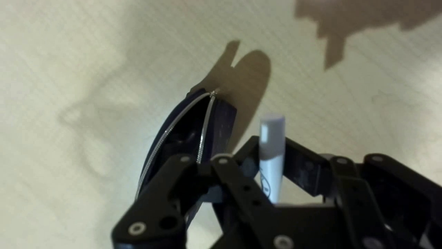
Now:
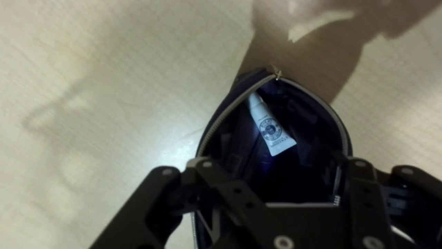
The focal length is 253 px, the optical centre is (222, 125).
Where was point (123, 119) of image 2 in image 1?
[98, 120]
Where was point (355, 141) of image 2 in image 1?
hidden
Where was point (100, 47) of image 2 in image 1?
[83, 61]
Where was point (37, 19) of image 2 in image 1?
[36, 35]
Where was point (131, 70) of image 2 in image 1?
[106, 81]
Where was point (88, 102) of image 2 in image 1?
[72, 103]
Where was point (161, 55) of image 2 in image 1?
[129, 71]
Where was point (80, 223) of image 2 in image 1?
[60, 203]
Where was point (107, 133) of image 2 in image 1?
[85, 130]
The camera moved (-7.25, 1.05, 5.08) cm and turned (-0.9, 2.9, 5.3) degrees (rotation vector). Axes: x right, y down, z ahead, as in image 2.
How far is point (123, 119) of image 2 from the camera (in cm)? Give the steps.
Same point in image 1: (98, 120)
Lens distortion: small
With the camera's turn undone = (98, 120) rotated by (0.9, -2.9, -5.3) degrees = (82, 128)
Shift in x = 82 - 123 = -41 px
Pixels from centre = 82 - 222 = -140 px
Depth = (focal length * move right - pixels from centre * move ahead) / shift = (253 * (-7.25) - (-140) * 5.08) / (-41) = (-1834.25 - (-711.2)) / (-41) = -1123.05 / (-41) = 27.4 cm
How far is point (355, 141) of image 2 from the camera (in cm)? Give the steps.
Same point in image 1: hidden, so can't triangulate
Depth ~ 25.9 cm
